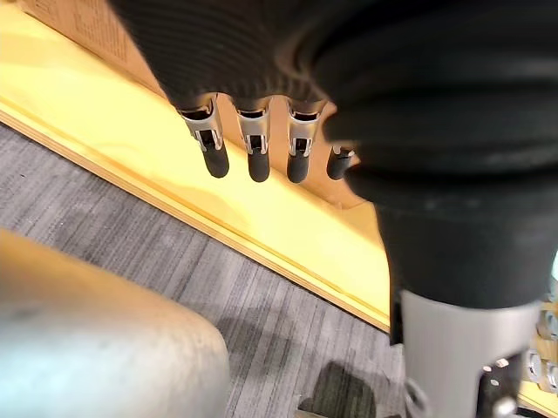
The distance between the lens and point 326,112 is 163 millimeters.
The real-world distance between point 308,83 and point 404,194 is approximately 43 millimeters.
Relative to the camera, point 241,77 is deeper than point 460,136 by 29 millimeters.
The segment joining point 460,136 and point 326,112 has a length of 127 millimeters.
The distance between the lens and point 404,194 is 54 millimeters.
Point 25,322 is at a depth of 94 millimeters.
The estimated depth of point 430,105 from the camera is 48 millimeters.
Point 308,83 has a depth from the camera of 74 millimeters.
